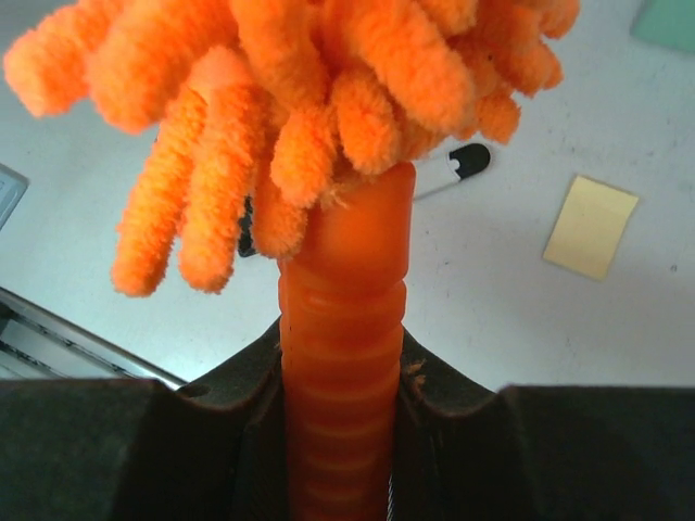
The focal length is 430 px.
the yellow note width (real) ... 5.2 centimetres
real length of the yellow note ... 8.0 centimetres
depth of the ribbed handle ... 7.9 centimetres
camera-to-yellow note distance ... 36.0 centimetres
